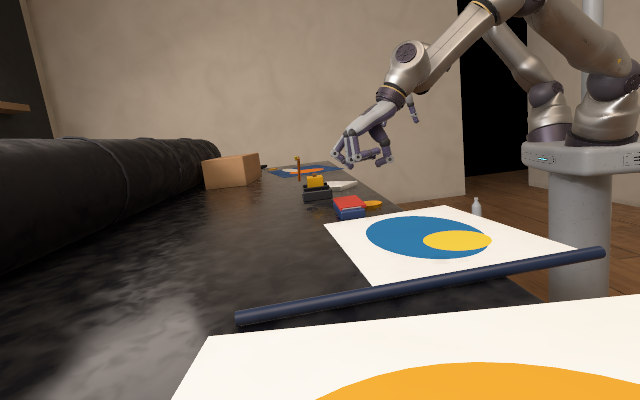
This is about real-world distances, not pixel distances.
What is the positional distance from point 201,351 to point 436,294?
25.0 cm

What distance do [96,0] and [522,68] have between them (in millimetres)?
4289

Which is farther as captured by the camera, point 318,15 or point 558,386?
point 318,15

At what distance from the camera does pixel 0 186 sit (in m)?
0.56

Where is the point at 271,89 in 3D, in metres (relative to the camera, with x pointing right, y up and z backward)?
(-0.556, 1.266, -3.979)

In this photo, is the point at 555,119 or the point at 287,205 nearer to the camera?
the point at 287,205

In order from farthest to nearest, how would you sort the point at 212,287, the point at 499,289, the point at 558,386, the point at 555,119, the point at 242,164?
the point at 242,164 → the point at 555,119 → the point at 212,287 → the point at 499,289 → the point at 558,386

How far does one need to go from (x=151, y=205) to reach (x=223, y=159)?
44.6 centimetres

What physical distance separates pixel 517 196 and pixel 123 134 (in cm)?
453.5

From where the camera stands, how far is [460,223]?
62.5 centimetres

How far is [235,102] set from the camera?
3977 mm

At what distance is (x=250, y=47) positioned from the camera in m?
3.89

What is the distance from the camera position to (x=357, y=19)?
391.2 centimetres

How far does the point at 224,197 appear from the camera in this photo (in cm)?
134.3

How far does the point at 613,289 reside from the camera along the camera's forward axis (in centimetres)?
175.1

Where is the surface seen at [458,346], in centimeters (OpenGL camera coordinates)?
(11.5, -12.1, -28.8)

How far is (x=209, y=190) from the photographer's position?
64.38 inches

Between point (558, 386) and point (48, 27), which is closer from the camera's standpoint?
point (558, 386)

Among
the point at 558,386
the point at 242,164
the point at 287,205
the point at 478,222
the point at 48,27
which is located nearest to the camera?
the point at 558,386

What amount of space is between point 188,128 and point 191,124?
58mm

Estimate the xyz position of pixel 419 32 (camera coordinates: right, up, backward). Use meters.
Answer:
(1.141, 1.920, -3.981)

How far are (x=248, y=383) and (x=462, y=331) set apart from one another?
18.8 cm

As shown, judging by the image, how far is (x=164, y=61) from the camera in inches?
151.65
